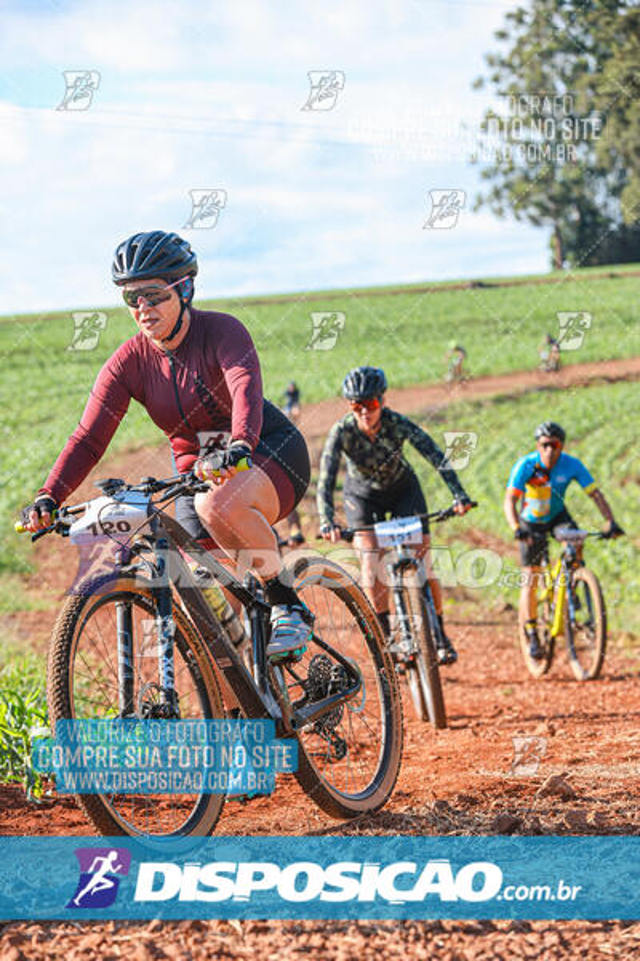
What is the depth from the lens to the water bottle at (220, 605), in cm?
770.3
